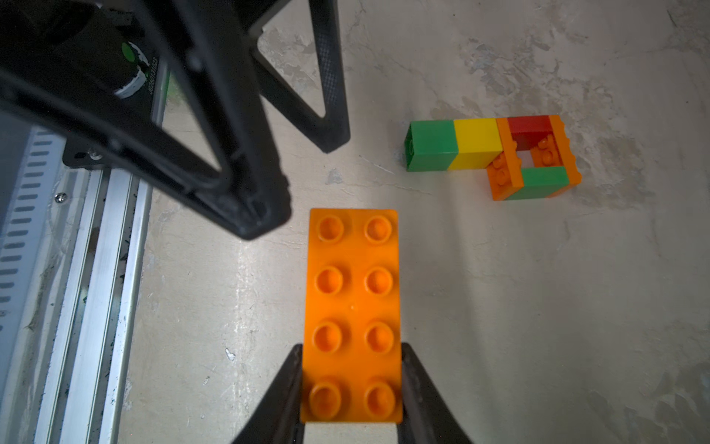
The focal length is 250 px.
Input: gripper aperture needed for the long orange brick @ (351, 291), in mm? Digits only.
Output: 33
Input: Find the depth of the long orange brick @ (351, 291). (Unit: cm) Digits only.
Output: 8.9
